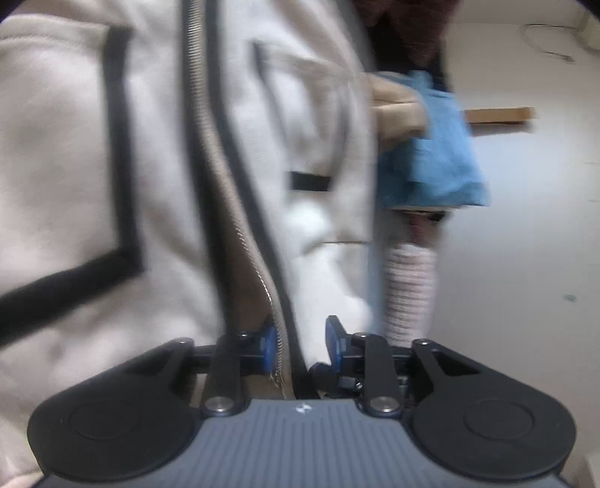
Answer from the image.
Q: The point located at (525, 262) and the blue garment located at (438, 165): which one is nearer to the camera?
A: The closer one is the blue garment.
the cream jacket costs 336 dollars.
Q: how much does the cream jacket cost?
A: the cream jacket costs 336 dollars.
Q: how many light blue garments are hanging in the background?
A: there's one light blue garment.
Q: Find the depth of the point located at (397, 109).
A: Approximately 326 mm.
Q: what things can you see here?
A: there's a cream jacket with black trim and a zip, some other hanging clothes including a light blue one, a piece of wood and a pale wall.
Q: Camera-to-point located at (410, 293) range?
A: The point located at (410, 293) sits about 487 mm away.
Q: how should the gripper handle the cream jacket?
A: grip the fabric gently, don't snag the zip
Q: Work out how far the point at (399, 207) is from the camera's viewpoint.
A: 484 mm or so.
